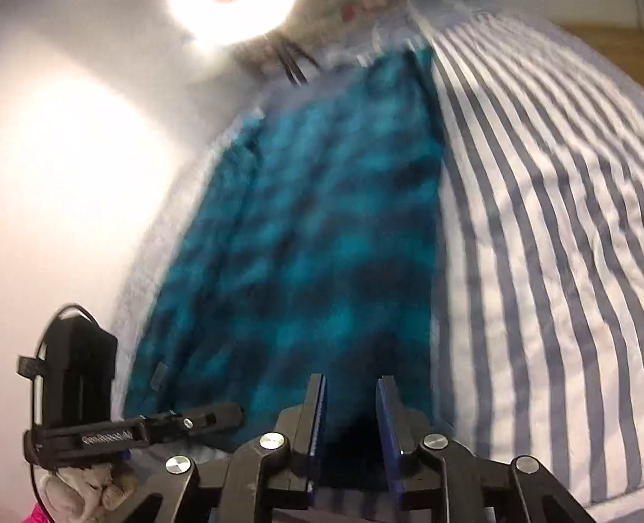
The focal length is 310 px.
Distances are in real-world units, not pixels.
> How much is the distance from point [150, 166] to point [153, 272]?
In the real scene, point [150, 166] and point [153, 272] are separated by 455 mm, point to point.
> Distance from point [550, 381] to point [468, 175]?
distance from point [468, 175] to point [550, 381] is roughly 160 mm
> Is point [213, 98] farther from the camera than point [153, 272]?
Yep
> Distance of point [550, 381] from the lens?
Point [550, 381] lies at roughly 108 mm from the camera.
